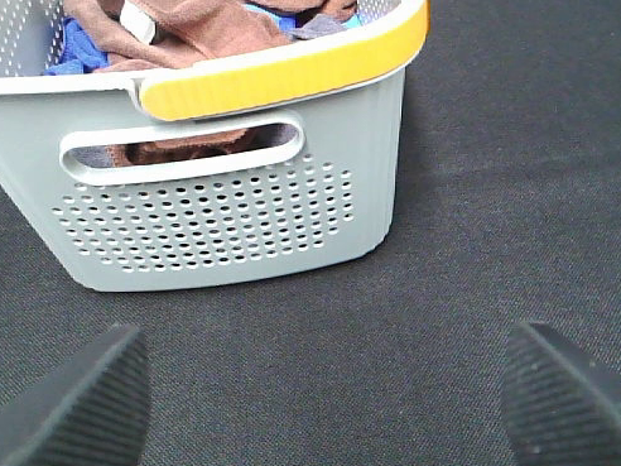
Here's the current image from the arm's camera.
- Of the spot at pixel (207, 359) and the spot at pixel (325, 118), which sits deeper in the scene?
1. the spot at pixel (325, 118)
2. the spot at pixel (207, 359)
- 2.
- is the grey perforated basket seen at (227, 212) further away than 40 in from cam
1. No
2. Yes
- 1.
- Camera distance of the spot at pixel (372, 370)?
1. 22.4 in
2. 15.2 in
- 2.
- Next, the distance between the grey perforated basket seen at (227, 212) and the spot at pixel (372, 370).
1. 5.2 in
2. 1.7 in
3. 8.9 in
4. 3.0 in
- 1.
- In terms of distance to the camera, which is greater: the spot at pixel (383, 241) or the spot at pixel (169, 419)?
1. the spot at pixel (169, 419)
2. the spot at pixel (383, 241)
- 2.
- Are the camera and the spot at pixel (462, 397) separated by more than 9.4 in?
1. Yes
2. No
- 1.
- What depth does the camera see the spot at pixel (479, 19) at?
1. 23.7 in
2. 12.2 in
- 1.
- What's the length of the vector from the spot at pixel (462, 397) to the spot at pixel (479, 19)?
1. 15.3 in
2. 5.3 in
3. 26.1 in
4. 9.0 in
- 1.
